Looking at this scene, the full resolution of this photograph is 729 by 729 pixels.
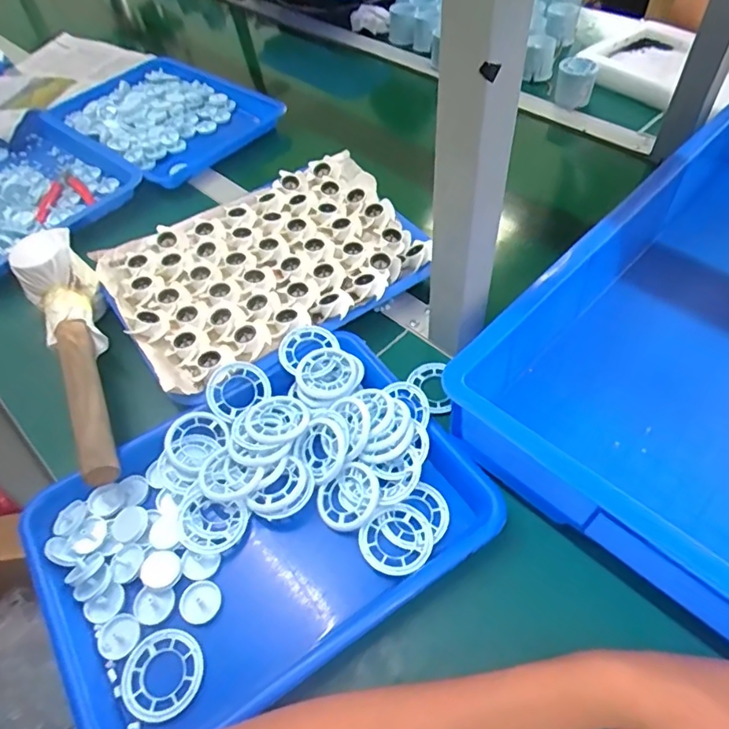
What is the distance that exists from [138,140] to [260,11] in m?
0.617

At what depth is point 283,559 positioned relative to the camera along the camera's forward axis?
0.452 m

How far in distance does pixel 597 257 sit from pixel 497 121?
0.218m

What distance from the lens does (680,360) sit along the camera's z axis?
0.551m

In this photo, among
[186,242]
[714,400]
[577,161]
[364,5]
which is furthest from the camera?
[577,161]

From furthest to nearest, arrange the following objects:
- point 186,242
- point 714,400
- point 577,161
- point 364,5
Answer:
point 577,161 → point 364,5 → point 186,242 → point 714,400

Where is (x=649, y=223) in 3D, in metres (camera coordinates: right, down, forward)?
(0.310, -0.152, 0.605)

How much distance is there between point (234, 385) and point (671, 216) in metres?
0.533

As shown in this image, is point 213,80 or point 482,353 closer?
point 482,353

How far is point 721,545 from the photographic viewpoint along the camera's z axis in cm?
42.8

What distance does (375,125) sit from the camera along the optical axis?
1.336 m

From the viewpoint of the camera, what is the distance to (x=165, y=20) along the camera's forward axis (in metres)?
2.068

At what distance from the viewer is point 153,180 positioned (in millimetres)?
764

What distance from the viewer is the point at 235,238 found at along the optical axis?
0.650m

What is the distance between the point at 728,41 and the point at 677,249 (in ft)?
0.778

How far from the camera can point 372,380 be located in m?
0.527

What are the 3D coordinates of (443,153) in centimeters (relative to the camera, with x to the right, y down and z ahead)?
(5.8, -15.5, 40.9)

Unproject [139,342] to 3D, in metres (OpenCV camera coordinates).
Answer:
(-0.226, -0.023, 0.560)

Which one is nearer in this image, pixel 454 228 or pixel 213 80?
pixel 454 228

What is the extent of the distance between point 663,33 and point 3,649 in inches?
52.76

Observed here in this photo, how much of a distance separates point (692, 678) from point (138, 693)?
36.2 cm

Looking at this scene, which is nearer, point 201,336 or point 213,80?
point 201,336

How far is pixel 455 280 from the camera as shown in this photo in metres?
0.485
